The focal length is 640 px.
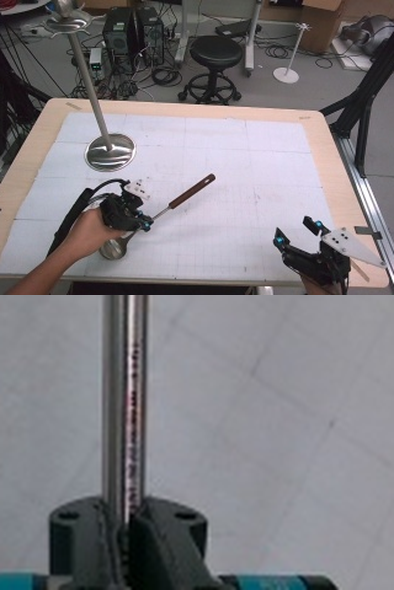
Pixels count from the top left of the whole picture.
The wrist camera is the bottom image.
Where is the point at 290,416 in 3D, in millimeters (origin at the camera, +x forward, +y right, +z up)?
(172, 23, 6)

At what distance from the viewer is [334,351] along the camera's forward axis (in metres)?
0.18

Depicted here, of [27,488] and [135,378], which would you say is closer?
[135,378]

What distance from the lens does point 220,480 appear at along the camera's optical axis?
16.0 centimetres

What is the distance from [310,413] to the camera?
0.17 metres

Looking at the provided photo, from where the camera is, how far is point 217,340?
0.17 metres

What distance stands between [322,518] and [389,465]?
0.96 inches

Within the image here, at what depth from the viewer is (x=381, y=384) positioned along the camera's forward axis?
184 millimetres

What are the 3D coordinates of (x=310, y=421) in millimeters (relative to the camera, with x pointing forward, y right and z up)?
(173, 28, 5)

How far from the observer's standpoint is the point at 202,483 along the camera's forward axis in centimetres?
15.8

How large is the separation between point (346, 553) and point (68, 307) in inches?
3.61

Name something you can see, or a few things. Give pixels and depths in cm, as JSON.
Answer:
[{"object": "shaft", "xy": [123, 361], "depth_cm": 8.6}]

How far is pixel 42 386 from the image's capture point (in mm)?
152

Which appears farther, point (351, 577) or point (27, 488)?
point (351, 577)

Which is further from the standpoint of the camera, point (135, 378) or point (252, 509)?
point (252, 509)

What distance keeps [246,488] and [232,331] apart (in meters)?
0.04

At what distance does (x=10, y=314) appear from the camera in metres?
0.15

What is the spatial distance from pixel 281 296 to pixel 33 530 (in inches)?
3.61
